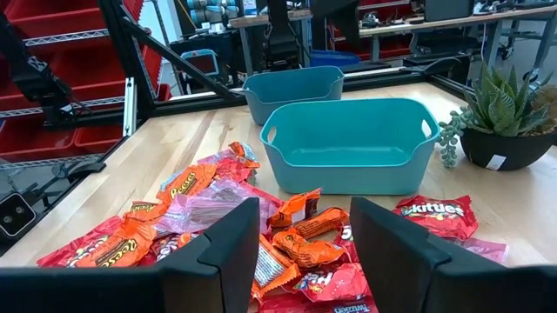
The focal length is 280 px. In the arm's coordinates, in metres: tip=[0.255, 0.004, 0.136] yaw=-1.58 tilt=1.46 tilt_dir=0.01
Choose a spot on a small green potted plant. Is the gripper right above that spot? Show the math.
Small green potted plant: at (505, 113)
Where the gripper would land: below the image
Error right in the image ≈ 0.228 m
Error up in the image ≈ 0.207 m
Image right, in the arm's axes = (cos(yaw), sin(yaw)) = (cos(-1.58), sin(-1.58)) = (-0.009, -1.000)
Image up, in the arm's axes = (-sin(yaw), cos(yaw)) = (1.000, -0.009)
Move = error right · image right + error up · image up = 0.228 · (-0.009, -1.000) + 0.207 · (1.000, -0.009) = (0.205, -0.230) m
New position = tip + move = (0.255, 0.004) + (0.205, -0.230) = (0.460, -0.226) m
Length of the move = √(0.205² + (-0.230)²) = 0.308 m
Lined up (within 0.02 m)? 0.308 ≥ 0.02, so no
